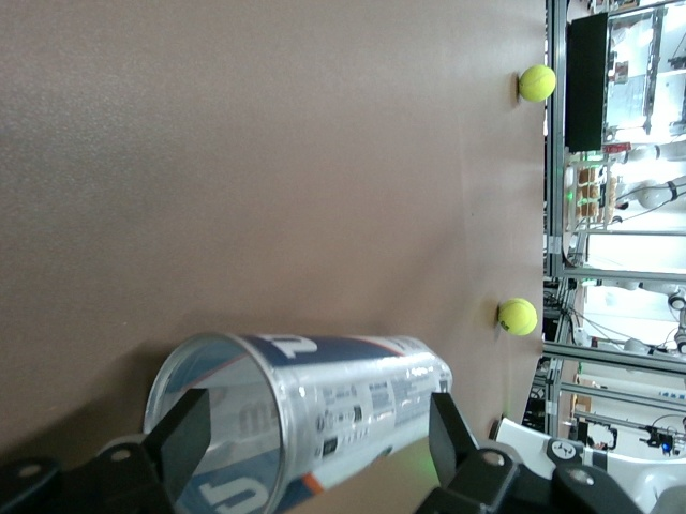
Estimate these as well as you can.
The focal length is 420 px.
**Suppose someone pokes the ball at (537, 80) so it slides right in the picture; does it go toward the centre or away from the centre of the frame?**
away from the centre

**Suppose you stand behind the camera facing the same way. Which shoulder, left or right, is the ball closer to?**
right

